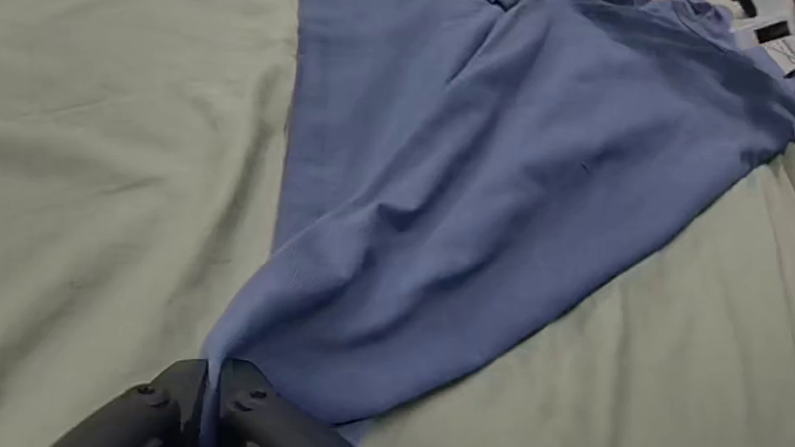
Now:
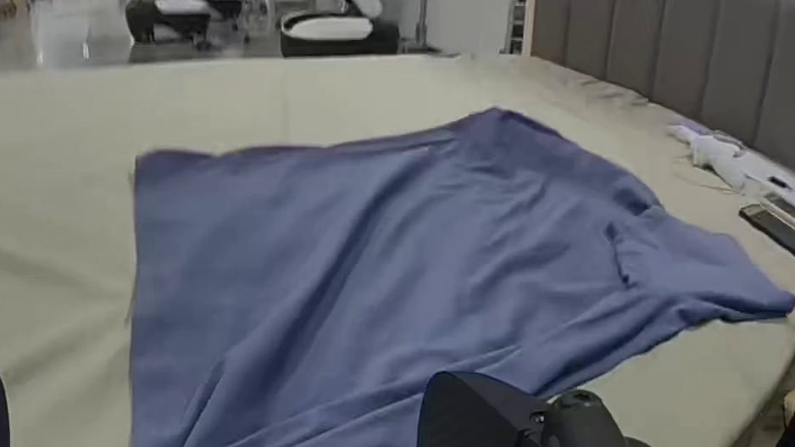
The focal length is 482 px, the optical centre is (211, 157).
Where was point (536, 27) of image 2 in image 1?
out of view
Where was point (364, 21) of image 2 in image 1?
out of view
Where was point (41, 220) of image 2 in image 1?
[36, 70]
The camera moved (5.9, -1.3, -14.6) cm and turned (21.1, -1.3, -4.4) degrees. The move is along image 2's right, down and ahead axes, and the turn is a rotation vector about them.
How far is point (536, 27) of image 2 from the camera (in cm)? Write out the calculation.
Same point in image 1: out of view, so can't triangulate
Estimated depth ≈ 124.1 cm
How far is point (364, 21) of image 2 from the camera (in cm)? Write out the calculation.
Same point in image 1: out of view, so can't triangulate
Estimated depth ≈ 278.2 cm
